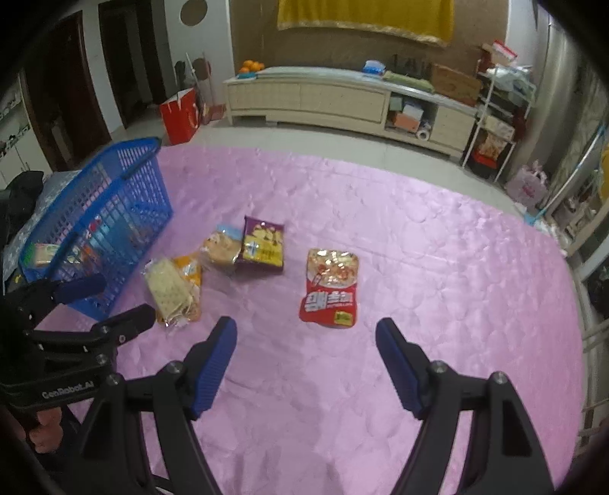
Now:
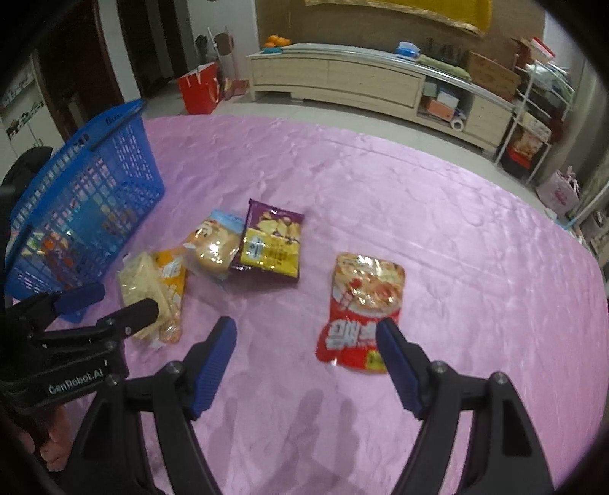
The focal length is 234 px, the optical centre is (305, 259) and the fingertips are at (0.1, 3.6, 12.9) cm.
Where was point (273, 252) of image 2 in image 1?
[265, 250]
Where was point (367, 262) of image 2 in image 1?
[331, 254]
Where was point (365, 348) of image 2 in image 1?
[333, 309]
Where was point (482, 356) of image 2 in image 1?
[428, 316]
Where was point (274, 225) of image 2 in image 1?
[264, 233]
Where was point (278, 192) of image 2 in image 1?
[264, 209]
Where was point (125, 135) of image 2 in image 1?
[147, 167]
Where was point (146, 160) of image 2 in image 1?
[160, 188]
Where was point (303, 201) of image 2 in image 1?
[283, 215]
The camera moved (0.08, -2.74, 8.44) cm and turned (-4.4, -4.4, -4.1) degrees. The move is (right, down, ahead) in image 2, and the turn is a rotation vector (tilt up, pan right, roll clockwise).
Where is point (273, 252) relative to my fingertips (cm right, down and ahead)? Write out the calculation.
Match in image 1: (265, 250)
Lens distortion: small
Corrected for the turn = (265, 250) rotated by (4.4, 4.4, 4.1) degrees = (284, 230)
Disparity in y = 230 − 252 = -22 px
Pixels from centre = 230 − 259 = -29 px
Depth = (focal length × move down − pixels from centre × move ahead) ÷ disparity = (234 × (-2.74) − (-29) × 8.44) ÷ (-22) = (-641.16 − (-244.76)) ÷ (-22) = -396.4 ÷ (-22) = 18.0 cm
Right of the camera = (x − centre x) × depth ÷ focal length = (273 − 305) × 18.0 ÷ 234 = -2.5 cm
Down from the camera = (y − centre y) × depth ÷ focal length = (252 − 259) × 18.0 ÷ 234 = -0.5 cm
Offset = (right, down, depth) − fingertips = (-2.5, -0.5, 18.0) − (0.1, 3.6, 12.9) = (-2.6, -4.1, 5.1) cm
If I closed now, would that point be between the fingertips? no
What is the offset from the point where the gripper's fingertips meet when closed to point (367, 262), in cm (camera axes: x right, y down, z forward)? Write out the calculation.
Match in image 1: (331, 254)
Lens distortion: small
Corrected for the turn = (331, 254) rotated by (4.4, 4.4, 4.1) degrees = (350, 238)
Disparity in y = 238 − 262 = -24 px
Pixels from centre = 238 − 259 = -21 px
Depth = (focal length × move down − pixels from centre × move ahead) ÷ disparity = (234 × (-2.74) − (-21) × 8.44) ÷ (-24) = (-641.16 − (-177.24)) ÷ (-24) = -463.92 ÷ (-24) = 19.3 cm
Right of the camera ≈ 5.3 cm
Down from the camera ≈ 0.3 cm
Offset = (right, down, depth) − fingertips = (5.3, 0.3, 19.3) − (0.1, 3.6, 12.9) = (5.2, -3.3, 6.4) cm
If I closed now, would that point be between the fingertips? no
